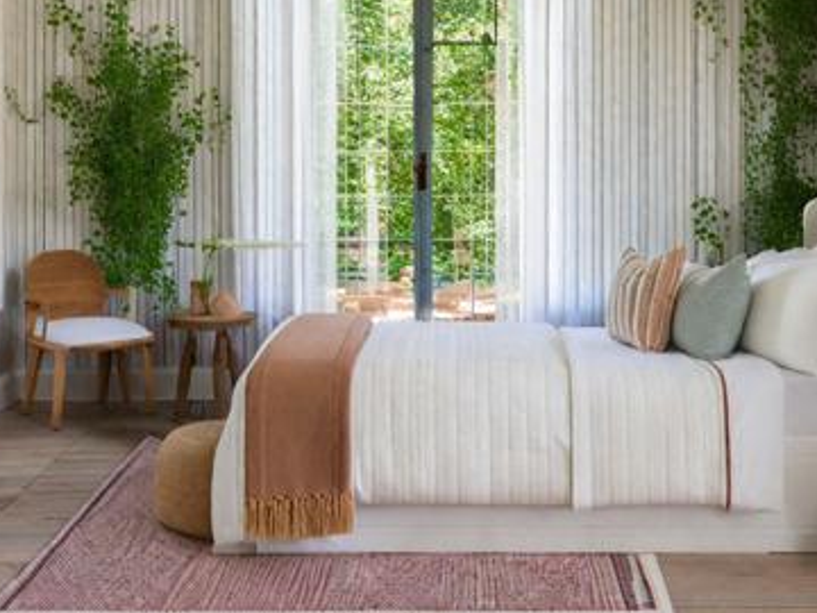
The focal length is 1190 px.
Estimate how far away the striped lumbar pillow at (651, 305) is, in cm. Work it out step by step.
Endpoints: (675, 246), (651, 351)
Real span ≈ 37.7 cm
Apparent span = √((675 - 651)² + (351 - 246)²) = 108 px
Distance = focal length · real span / apparent span = 1190 · 37.7 / 108 = 415.4 cm
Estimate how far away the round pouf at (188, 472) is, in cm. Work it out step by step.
Endpoints: (198, 420), (186, 537)
Real span ≈ 37.6 cm
Apparent span = √((198 - 186)² + (537 - 420)²) = 118 px
Distance = focal length · real span / apparent span = 1190 · 37.6 / 118 = 379.2 cm
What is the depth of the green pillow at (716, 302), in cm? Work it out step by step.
Endpoints: (711, 266), (711, 361)
Real span ≈ 31.6 cm
Apparent span = 361 - 266 = 95 px
Distance = focal length · real span / apparent span = 1190 · 31.6 / 95 = 395.8 cm
